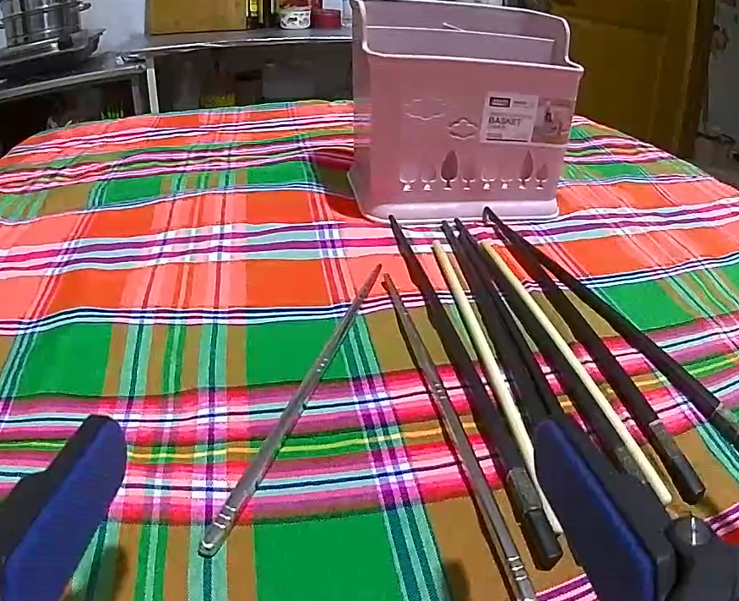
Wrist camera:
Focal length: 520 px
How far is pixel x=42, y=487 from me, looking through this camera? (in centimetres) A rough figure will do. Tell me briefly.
Depth: 7 cm.

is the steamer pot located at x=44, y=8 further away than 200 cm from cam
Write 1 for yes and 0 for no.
0

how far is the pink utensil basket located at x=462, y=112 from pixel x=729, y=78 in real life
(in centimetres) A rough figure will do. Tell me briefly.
My estimate is 386 cm.

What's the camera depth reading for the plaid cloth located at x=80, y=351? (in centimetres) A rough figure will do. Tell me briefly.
Roughly 21 cm.

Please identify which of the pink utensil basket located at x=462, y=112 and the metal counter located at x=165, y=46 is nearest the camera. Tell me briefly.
Looks like the pink utensil basket.

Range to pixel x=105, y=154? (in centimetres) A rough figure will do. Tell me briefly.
I'd say 44 cm.

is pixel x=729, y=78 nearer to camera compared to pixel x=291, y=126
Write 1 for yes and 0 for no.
0

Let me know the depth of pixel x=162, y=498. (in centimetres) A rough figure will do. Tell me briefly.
Around 16 cm.

